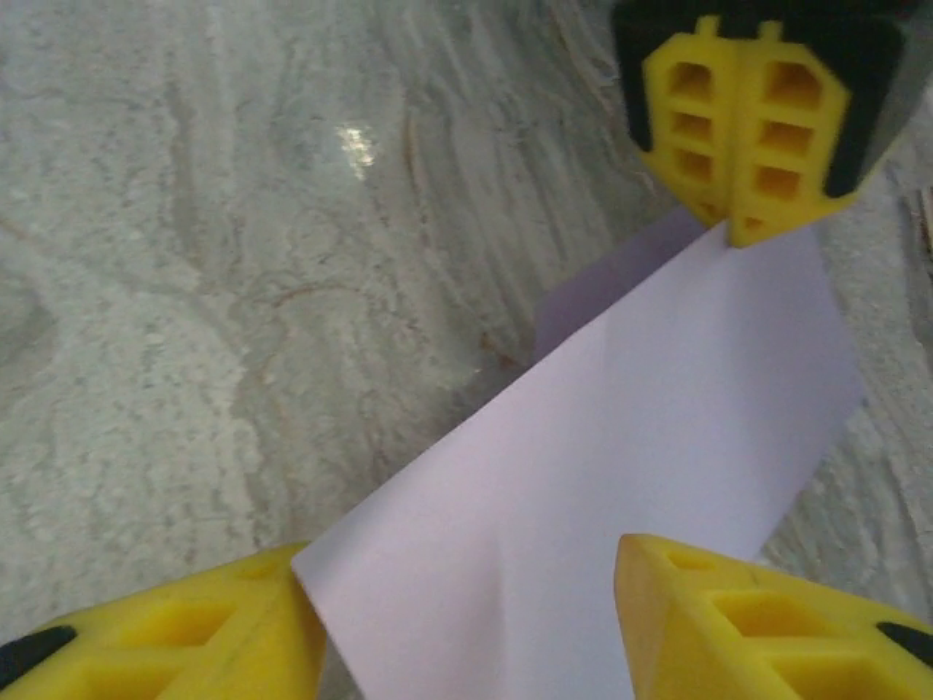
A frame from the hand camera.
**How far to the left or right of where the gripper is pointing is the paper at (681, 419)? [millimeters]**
51 millimeters right

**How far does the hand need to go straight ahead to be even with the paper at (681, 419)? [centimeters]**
approx. 4.8 centimeters

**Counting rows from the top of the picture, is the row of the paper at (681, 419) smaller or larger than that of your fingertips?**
smaller

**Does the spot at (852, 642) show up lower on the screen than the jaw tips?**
yes

